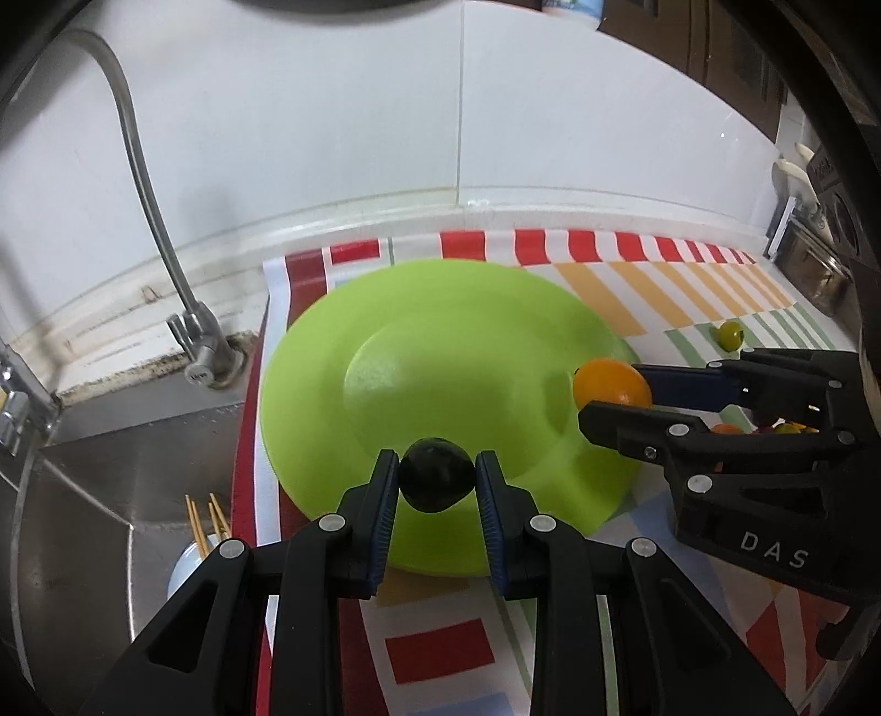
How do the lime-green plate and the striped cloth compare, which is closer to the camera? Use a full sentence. Comparing the lime-green plate and the striped cloth, the smaller distance from the camera belongs to the striped cloth.
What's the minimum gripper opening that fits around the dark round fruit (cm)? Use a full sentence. To fit around the dark round fruit, the fingers should spread 2.7 cm.
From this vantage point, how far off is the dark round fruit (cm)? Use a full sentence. Looking through the camera, the dark round fruit is about 11.0 cm away.
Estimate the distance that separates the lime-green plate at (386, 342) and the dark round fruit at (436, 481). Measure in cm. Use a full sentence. Measured in 3D, the distance from the lime-green plate to the dark round fruit is 12.2 cm.
